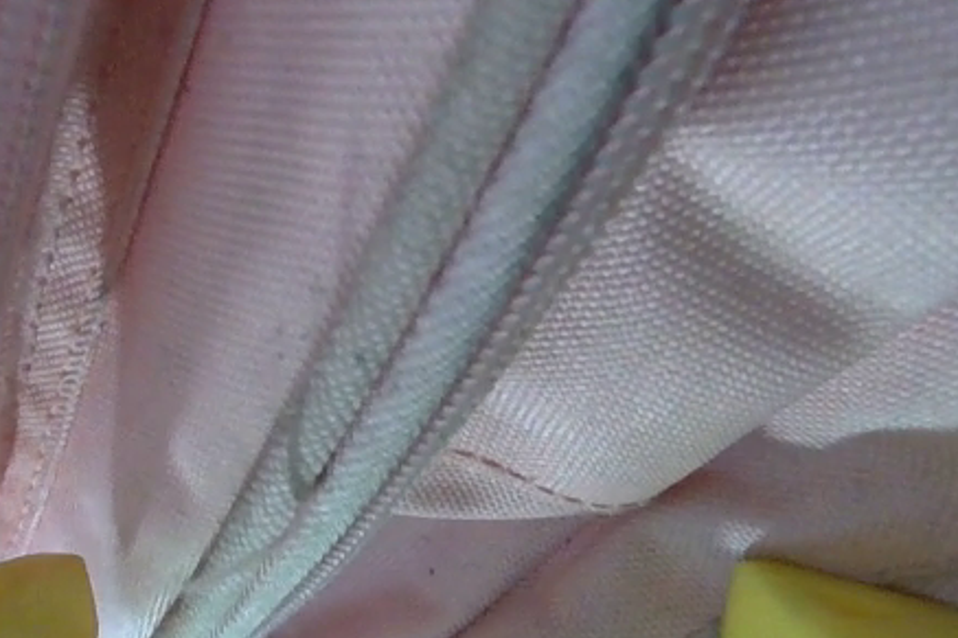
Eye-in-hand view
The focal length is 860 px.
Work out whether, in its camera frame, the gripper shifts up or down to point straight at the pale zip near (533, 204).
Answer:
Up.
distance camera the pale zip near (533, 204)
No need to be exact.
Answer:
0.07 m.
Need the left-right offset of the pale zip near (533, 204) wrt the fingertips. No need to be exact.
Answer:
Right 0.01 m.
